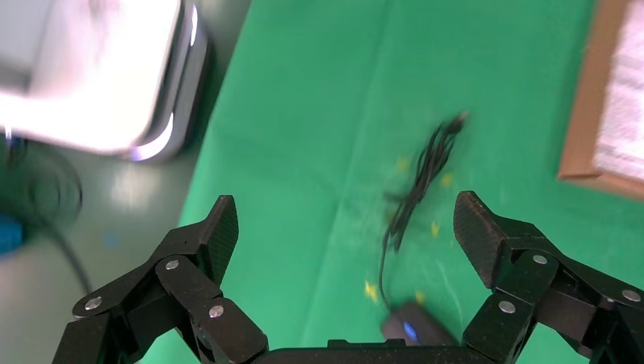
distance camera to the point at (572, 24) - 444 millimeters.
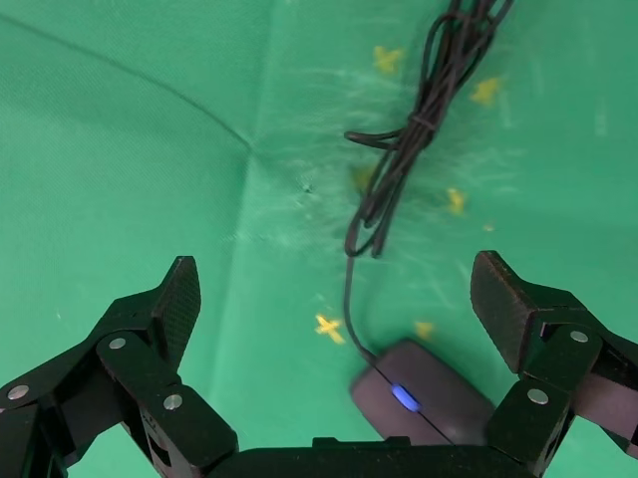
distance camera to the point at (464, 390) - 265 millimeters.
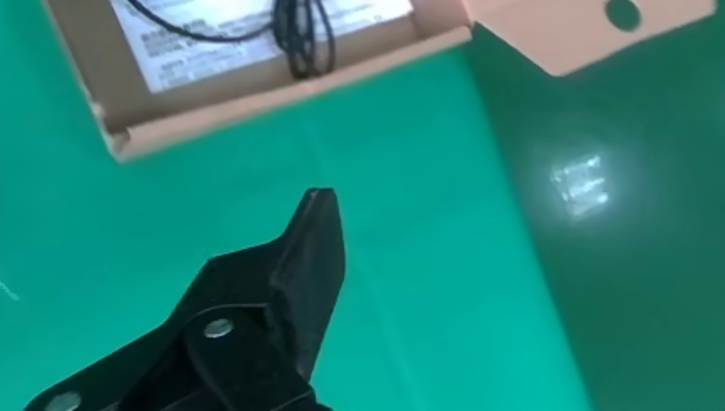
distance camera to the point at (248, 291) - 120 millimeters.
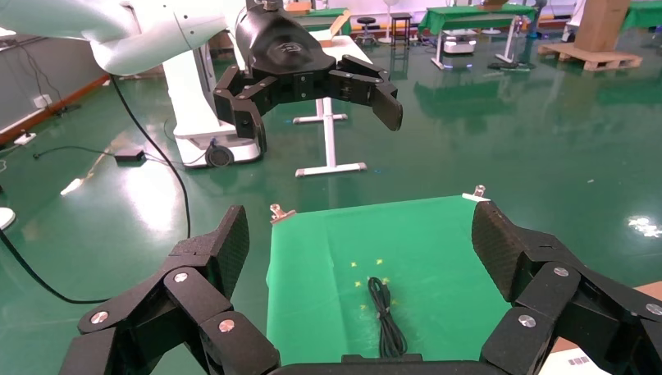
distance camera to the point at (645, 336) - 79 millimeters.
